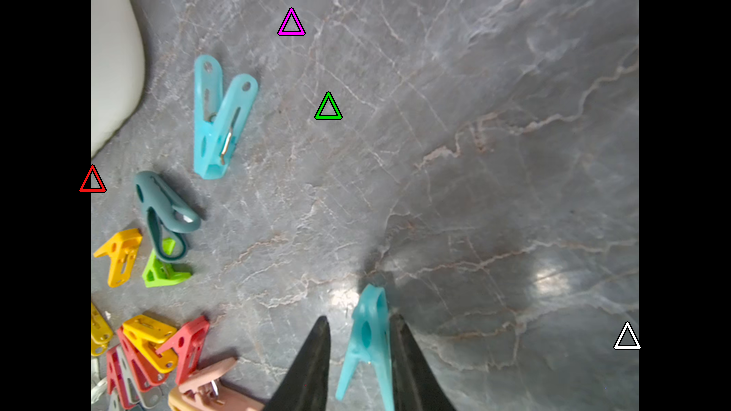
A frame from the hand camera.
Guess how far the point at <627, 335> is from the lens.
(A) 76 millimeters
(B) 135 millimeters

(A)

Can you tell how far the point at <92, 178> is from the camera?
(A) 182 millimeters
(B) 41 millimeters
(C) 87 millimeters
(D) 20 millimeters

(A)

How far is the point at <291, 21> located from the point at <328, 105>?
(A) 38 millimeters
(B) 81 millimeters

(A)

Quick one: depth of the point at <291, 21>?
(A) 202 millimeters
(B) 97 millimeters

(B)

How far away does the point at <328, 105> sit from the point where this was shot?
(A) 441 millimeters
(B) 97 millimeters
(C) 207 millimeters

(B)

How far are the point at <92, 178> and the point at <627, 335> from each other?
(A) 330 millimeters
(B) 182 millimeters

(A)

